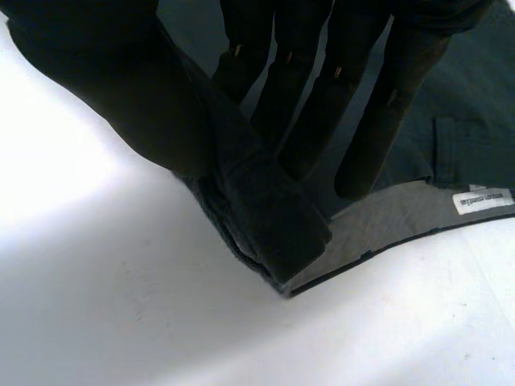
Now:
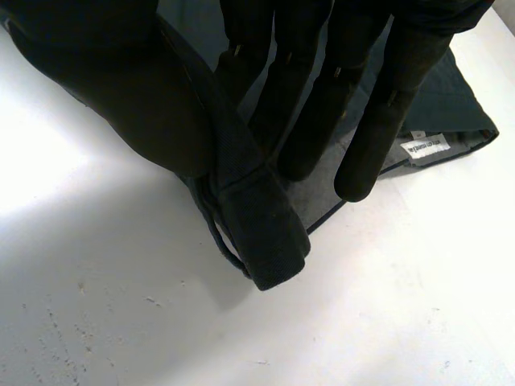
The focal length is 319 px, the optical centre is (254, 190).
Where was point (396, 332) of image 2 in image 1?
[417, 320]
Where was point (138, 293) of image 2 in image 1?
[188, 255]
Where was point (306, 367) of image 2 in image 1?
[325, 336]
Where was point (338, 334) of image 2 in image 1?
[358, 313]
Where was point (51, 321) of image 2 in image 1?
[124, 269]
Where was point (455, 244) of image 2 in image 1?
[494, 245]
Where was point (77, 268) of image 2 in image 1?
[144, 230]
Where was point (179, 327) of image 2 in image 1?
[220, 287]
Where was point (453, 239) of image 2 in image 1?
[493, 240]
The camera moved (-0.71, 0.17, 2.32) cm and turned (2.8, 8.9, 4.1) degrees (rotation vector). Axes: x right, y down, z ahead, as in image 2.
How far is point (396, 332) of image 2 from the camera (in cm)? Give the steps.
Same point in image 1: (417, 320)
Lens distortion: small
Without the rotation = (417, 320) rotated by (-2.8, -8.9, -4.1) degrees = (370, 319)
Parallax in x = 370 − 396 = -26 px
Pixels from centre = 370 − 254 = 116 px
Depth = (focal length × move right − pixels from centre × move ahead) ÷ parallax = (319 × (-0.71) − 116 × 2.32) ÷ (-26) = (-226.49 − 269.12) ÷ (-26) = -495.61 ÷ (-26) = 19.1 cm
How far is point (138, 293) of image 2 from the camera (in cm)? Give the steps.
Same point in image 1: (188, 255)
Lens distortion: small
Without the rotation = (188, 255) rotated by (-2.8, -8.9, -4.1) degrees = (139, 281)
Parallax in y = 281 − 293 = -12 px
Pixels from centre = 281 − 190 = 91 px
Depth = (focal length × move down − pixels from centre × move ahead) ÷ parallax = (319 × 0.17 − 91 × 2.32) ÷ (-12) = (54.23 − 211.12) ÷ (-12) = -156.89 ÷ (-12) = 13.1 cm
